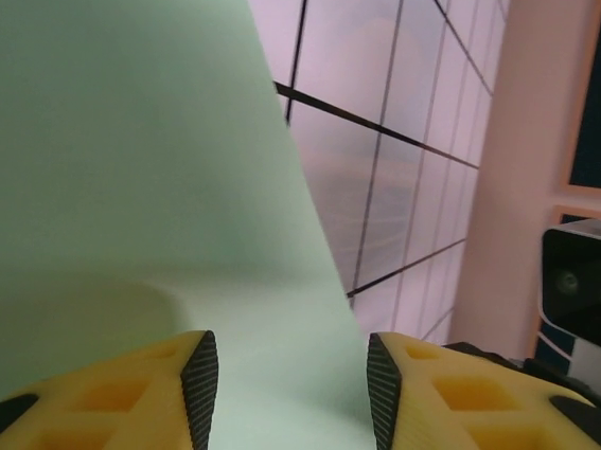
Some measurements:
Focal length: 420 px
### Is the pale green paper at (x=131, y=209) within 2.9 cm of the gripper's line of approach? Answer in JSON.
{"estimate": false}

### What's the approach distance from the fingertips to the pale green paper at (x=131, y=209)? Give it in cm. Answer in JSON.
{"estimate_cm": 2.8}

